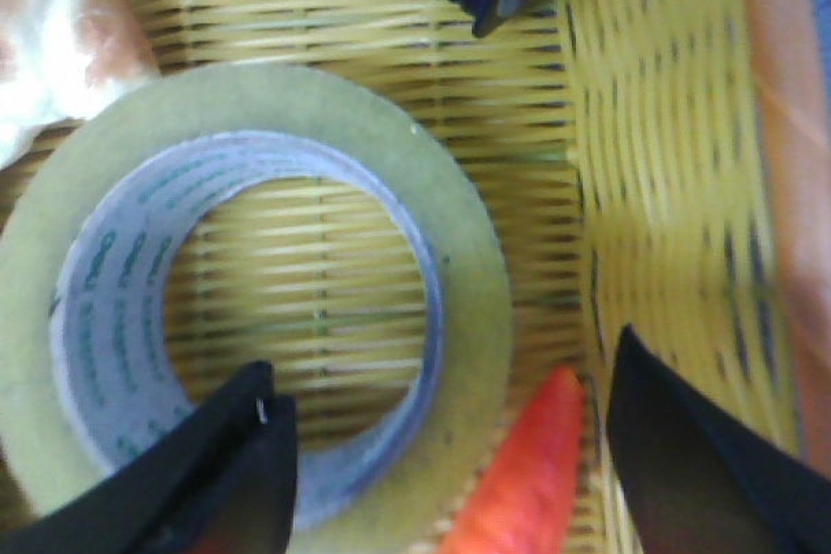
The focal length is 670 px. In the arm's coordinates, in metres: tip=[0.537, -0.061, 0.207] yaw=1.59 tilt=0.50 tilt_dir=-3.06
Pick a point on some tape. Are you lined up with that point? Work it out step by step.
Tape: pixel (99, 224)
Where the gripper would land: (454, 392)
Gap right in the image ≈ -0.075 m
Gap up in the image ≈ 0.036 m
Image right, in the arm's axes = (cos(yaw), sin(yaw)) = (cos(1.59), sin(1.59)) = (-0.019, 1.000)
Image up, in the arm's axes = (-sin(yaw), cos(yaw)) = (-1.000, -0.019)
Move = gap right × image right + gap up × image up = -0.075 × (-0.019, 1.000) + 0.036 × (-1.000, -0.019) = (-0.035, -0.076) m
New position = tip + move = (0.537, -0.061) + (-0.035, -0.076) = (0.502, -0.137) m
Length of the move = √((-0.035)² + (-0.076)²) = 0.084 m
Lined up (within 0.02 m)? 0.084 ≥ 0.02, so no
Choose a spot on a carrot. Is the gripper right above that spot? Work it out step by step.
Carrot: pixel (513, 521)
Where the gripper would land: (454, 392)
Gap right in the image ≈ 0.012 m
Gap up in the image ≈ -0.032 m
Image right, in the arm's axes = (cos(yaw), sin(yaw)) = (cos(1.59), sin(1.59)) = (-0.019, 1.000)
Image up, in the arm's axes = (-sin(yaw), cos(yaw)) = (-1.000, -0.019)
Move = gap right × image right + gap up × image up = 0.012 × (-0.019, 1.000) + (-0.032) × (-1.000, -0.019) = (0.032, 0.013) m
New position = tip + move = (0.537, -0.061) + (0.032, 0.013) = (0.569, -0.048) m
Length of the move = √(0.032² + 0.013²) = 0.035 m
Lined up (within 0.02 m)? 0.035 ≥ 0.02, so no
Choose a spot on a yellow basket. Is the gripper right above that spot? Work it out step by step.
Yellow basket: pixel (635, 126)
Where the gripper would land: (454, 392)
Gap right in the image ≈ 0.045 m
Gap up in the image ≈ 0.060 m
Image right, in the arm's axes = (cos(yaw), sin(yaw)) = (cos(1.59), sin(1.59)) = (-0.019, 1.000)
Image up, in the arm's axes = (-sin(yaw), cos(yaw)) = (-1.000, -0.019)
Move = gap right × image right + gap up × image up = 0.045 × (-0.019, 1.000) + 0.060 × (-1.000, -0.019) = (-0.061, 0.044) m
New position = tip + move = (0.537, -0.061) + (-0.061, 0.044) = (0.476, -0.017) m
Length of the move = √((-0.061)² + 0.044²) = 0.075 m
Lined up (within 0.02 m)? 0.075 ≥ 0.02, so no
